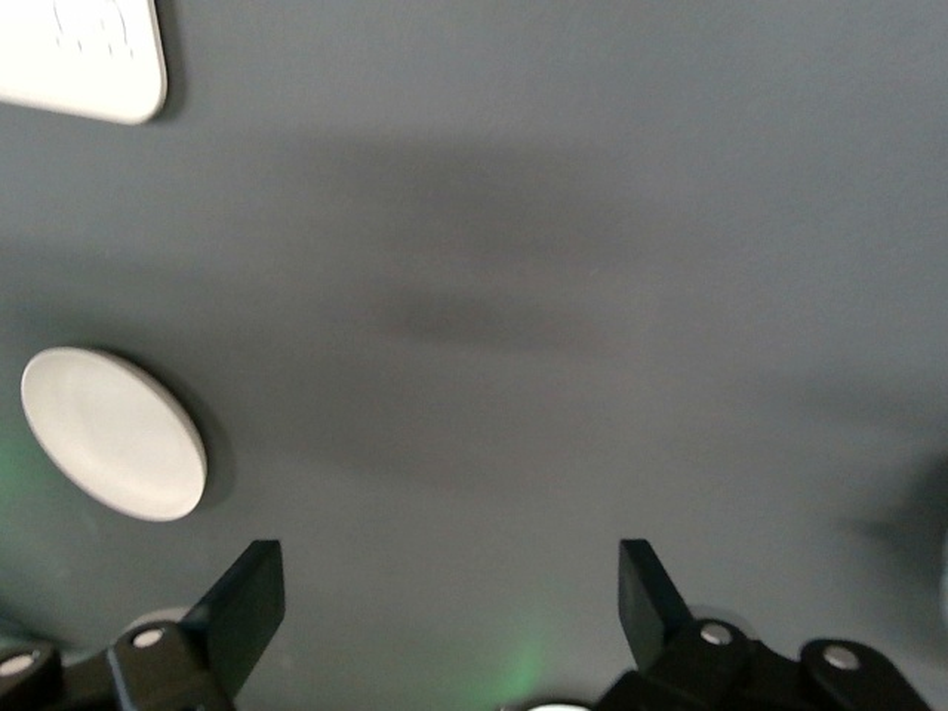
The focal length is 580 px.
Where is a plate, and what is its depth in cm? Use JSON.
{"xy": [110, 425], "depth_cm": 55.9}
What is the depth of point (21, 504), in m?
0.69
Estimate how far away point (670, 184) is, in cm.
32.8
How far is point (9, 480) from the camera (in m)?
0.67
